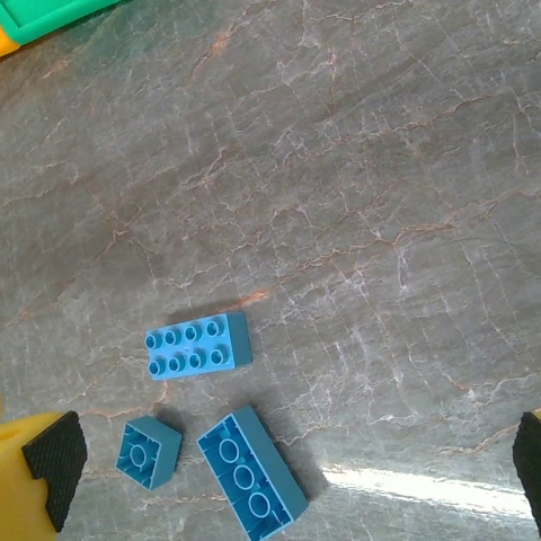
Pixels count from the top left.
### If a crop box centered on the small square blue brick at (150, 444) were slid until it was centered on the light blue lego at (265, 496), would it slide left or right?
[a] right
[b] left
[a] right

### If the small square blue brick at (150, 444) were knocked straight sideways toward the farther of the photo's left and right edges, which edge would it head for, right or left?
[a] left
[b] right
[b] right

